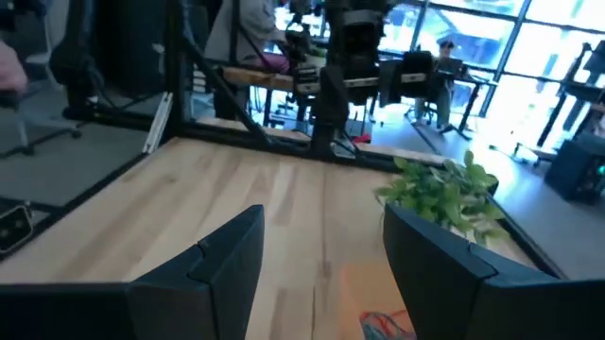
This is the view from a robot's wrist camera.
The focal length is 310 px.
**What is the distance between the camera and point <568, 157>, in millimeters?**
Approx. 2898 millimeters

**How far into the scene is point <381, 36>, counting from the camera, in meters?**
Approx. 0.406 meters

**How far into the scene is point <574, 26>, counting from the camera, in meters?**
Approx. 3.774 meters

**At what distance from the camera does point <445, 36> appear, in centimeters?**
Approx. 409.8 centimeters

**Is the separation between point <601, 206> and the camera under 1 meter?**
No

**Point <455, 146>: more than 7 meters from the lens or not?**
No

